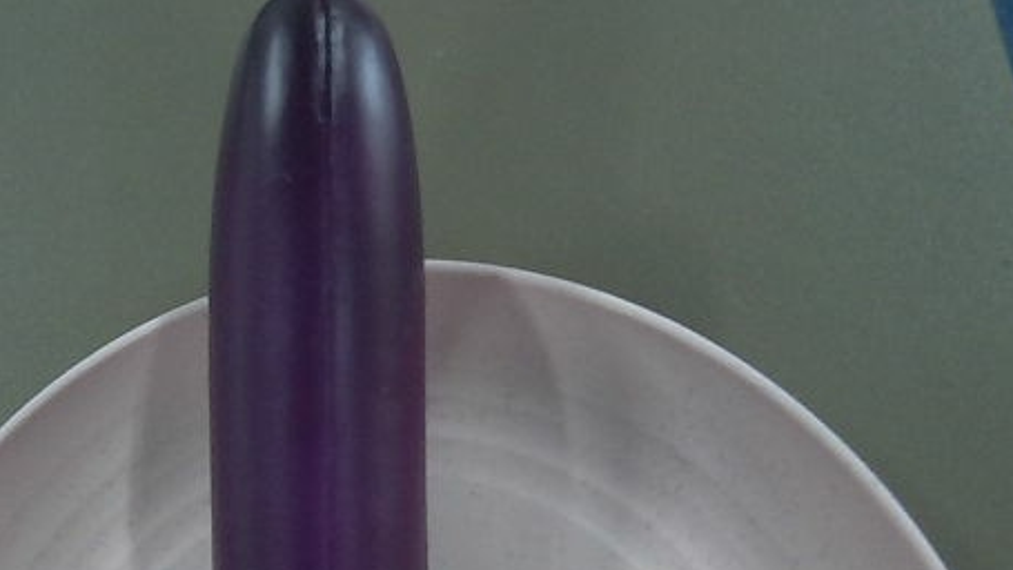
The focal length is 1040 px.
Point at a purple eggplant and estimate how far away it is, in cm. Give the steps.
Position in the image: (317, 237)
Edges: (213, 454), (425, 450)
Span in the image = √((425 − 213)² + (454 − 450)²) = 212 px
Physical span ≈ 3.8 cm
Distance = focal length × physical span ÷ span in the image = 1040 × 3.8 ÷ 212 = 18.6 cm
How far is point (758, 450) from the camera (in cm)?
20.2
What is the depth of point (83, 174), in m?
0.27
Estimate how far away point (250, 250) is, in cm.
18.2
